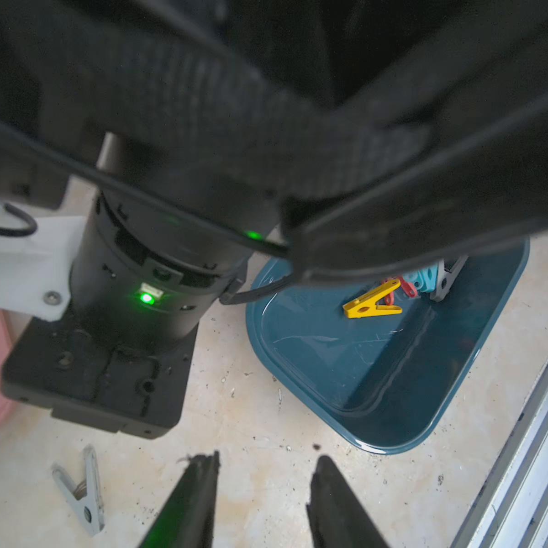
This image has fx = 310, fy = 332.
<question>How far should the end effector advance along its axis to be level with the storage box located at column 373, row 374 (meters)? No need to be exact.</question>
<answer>0.16</answer>
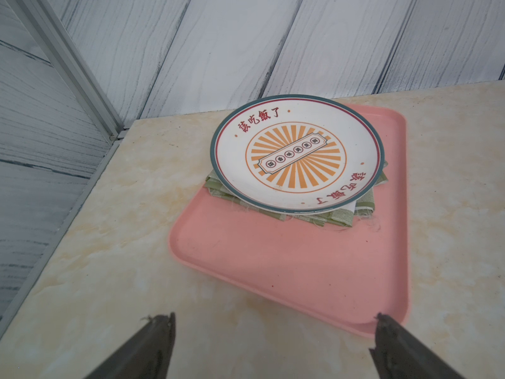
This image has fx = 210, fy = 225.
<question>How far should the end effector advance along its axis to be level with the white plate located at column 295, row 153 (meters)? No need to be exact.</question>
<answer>0.20</answer>
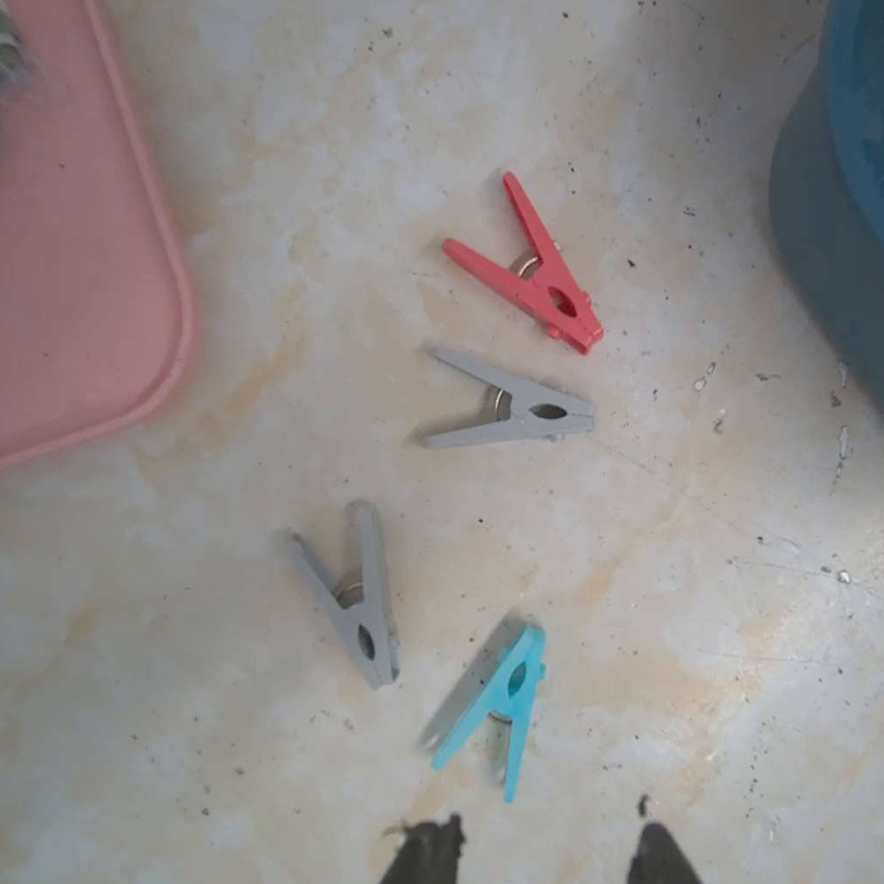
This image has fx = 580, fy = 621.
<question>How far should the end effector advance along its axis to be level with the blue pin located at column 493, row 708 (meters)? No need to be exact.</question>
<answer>0.08</answer>
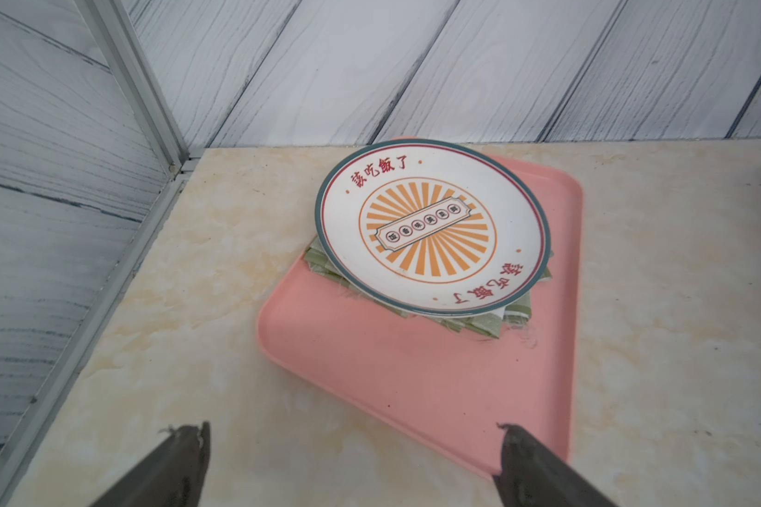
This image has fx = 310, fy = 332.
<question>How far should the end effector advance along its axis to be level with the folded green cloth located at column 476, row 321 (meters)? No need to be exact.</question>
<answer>0.12</answer>
